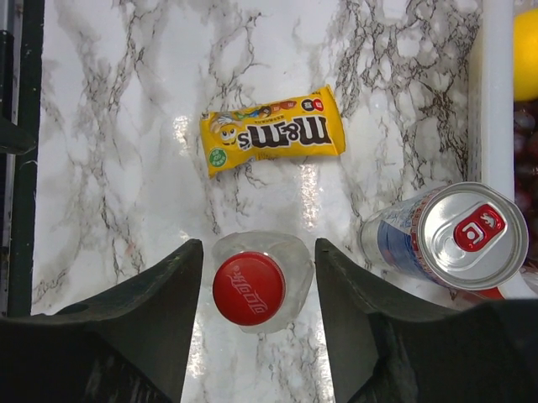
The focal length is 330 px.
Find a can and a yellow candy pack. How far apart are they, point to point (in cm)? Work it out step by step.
Can: pixel (458, 235), depth ≈ 15.5 cm
Yellow candy pack: pixel (299, 126), depth ≈ 27.9 cm
Difference across the image ≈ 10.3 cm
Depth difference = 27.9 - 15.5 = 12.4 cm
Total distance = sqrt(difference across the image^2 + depth difference^2) = sqrt(10.3^2 + 12.4^2) = 16.1 cm
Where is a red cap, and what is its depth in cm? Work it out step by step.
Pixel: (249, 285)
Edges: (248, 252), (248, 325)
Size in the image = 325 - 252 = 73 px
Actual size ≈ 2.9 cm
Depth = focal length * actual size / size in the image = 330 * 2.9 / 73 = 13.1 cm
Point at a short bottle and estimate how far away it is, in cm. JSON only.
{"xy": [264, 274], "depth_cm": 13.3}
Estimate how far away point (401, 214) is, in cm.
18.5
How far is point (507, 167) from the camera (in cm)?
18.6
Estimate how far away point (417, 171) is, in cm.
29.4
